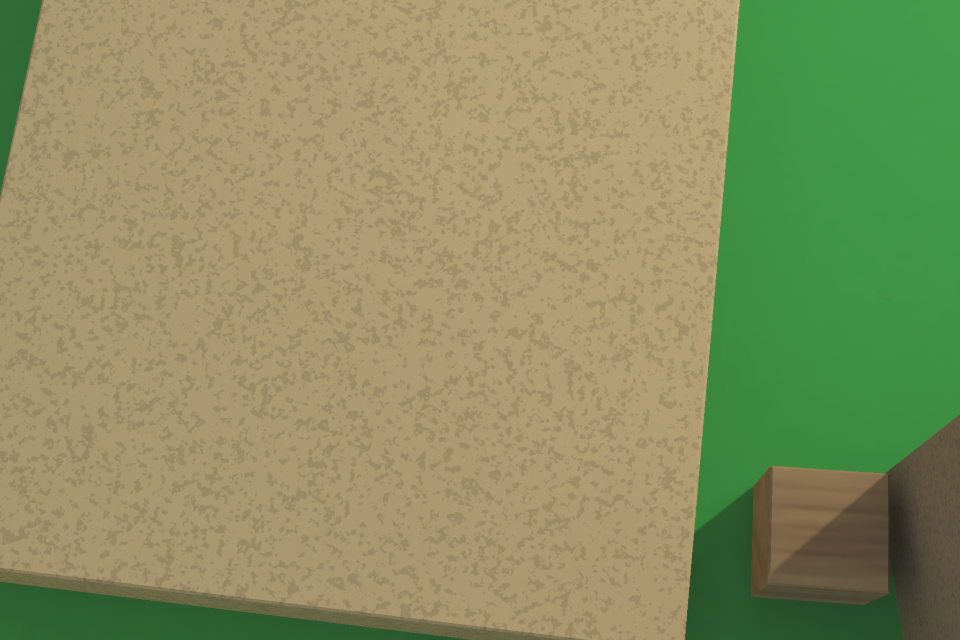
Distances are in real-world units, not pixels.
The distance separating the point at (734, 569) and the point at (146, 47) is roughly two hundred fifty millimetres.
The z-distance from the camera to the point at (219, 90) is five hundred five millimetres.
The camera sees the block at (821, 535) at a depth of four hundred seventy-two millimetres.
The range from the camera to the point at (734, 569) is five hundred five millimetres.
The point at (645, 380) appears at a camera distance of four hundred seventy-seven millimetres.
